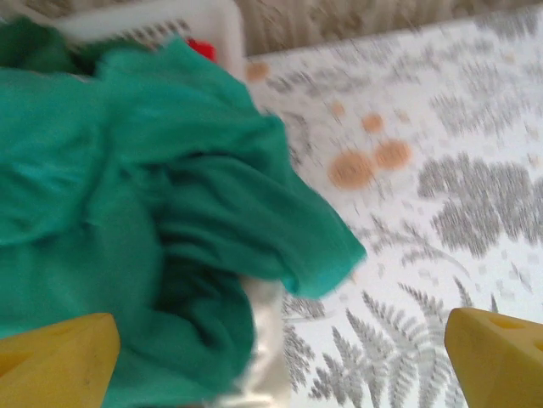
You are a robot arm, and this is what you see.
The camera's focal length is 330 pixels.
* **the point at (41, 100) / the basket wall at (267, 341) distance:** 17 centimetres
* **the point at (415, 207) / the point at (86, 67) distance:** 29 centimetres
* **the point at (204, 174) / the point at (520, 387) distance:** 14 centimetres
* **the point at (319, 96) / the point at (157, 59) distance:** 18 centimetres
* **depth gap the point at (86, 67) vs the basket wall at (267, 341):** 8 centimetres
